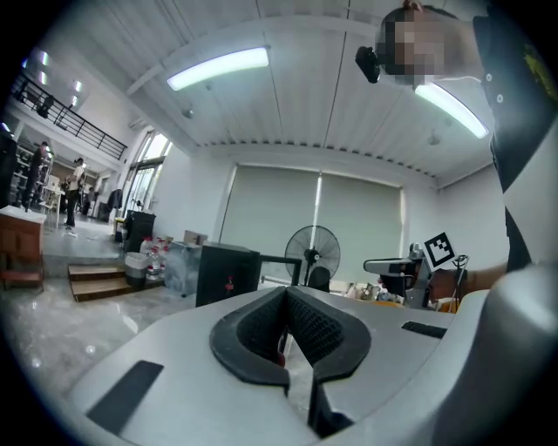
Of pixel (269, 138) and pixel (340, 129), the more distant from the viewpoint is pixel (269, 138).
Of pixel (291, 154) and pixel (325, 114), the more distant from the viewpoint is pixel (291, 154).
From the lens, pixel (340, 200) is about two hundred twenty-seven centimetres away.
Seen from the camera, pixel (255, 224) lies at a depth of two hundred thirty-eight centimetres.
